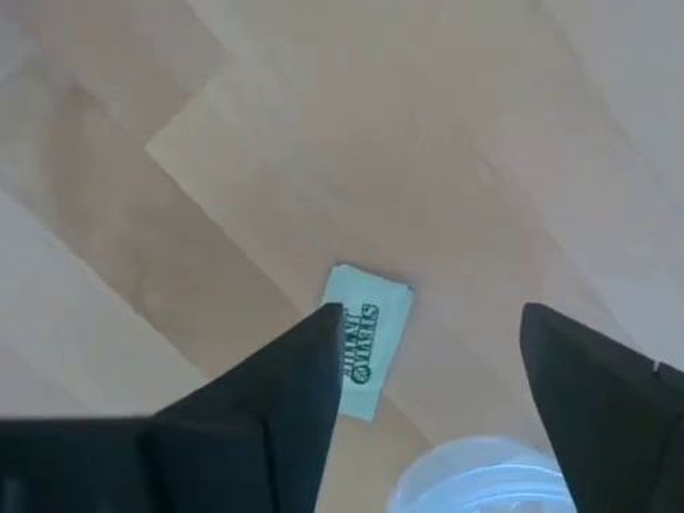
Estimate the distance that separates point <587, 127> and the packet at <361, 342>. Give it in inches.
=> 4.8 inches
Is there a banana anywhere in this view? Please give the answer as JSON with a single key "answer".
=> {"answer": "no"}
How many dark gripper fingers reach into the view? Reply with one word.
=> Two
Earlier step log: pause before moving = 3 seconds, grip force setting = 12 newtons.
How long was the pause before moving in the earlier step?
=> The pause before moving was 3 seconds.
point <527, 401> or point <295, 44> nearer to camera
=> point <295, 44>
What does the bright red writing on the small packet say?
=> The writing on the packet is dark rather than red, and it includes the word "Stevia".
